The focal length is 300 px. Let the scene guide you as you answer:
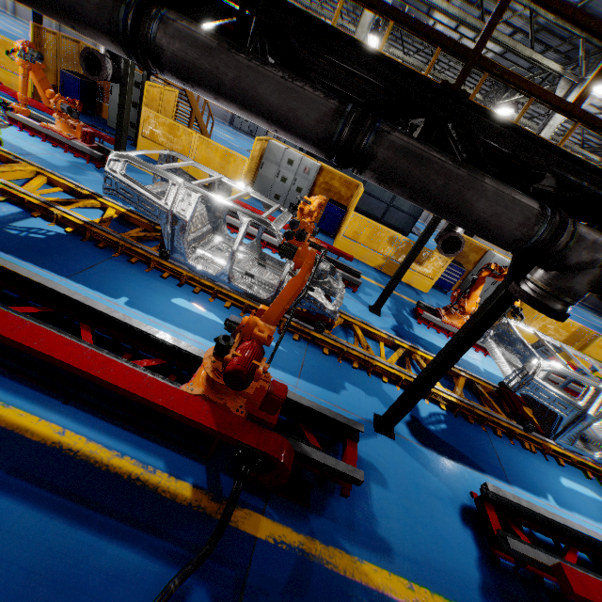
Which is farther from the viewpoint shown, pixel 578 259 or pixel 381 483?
pixel 381 483

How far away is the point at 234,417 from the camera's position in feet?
10.8

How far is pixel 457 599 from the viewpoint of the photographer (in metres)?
3.32

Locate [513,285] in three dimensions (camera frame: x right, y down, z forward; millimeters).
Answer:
(2263, -166, 3211)

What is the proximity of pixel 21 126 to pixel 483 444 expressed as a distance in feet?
44.8

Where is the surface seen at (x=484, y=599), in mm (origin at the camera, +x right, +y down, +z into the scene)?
(2100, 3411, 3438)

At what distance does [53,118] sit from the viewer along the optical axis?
10062 mm

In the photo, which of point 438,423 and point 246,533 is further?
point 438,423

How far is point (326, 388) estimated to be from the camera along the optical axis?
5125 millimetres

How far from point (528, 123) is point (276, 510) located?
892 inches

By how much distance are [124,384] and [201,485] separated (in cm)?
134

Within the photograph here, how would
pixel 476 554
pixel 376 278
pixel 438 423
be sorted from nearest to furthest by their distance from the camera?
1. pixel 476 554
2. pixel 438 423
3. pixel 376 278

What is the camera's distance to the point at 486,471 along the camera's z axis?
5109 mm

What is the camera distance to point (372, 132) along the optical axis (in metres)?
2.57

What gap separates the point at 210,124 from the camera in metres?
22.7

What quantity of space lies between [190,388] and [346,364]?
10.7 feet

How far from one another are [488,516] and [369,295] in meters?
5.87

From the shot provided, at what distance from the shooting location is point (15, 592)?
2.16m

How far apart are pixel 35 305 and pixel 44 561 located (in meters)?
3.11

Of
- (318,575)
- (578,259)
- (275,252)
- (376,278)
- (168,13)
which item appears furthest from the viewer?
(376,278)

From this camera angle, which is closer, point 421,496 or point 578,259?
point 578,259

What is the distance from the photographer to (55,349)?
10.1 ft

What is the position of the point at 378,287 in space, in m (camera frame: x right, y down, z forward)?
(2.57, -0.45, 9.96)
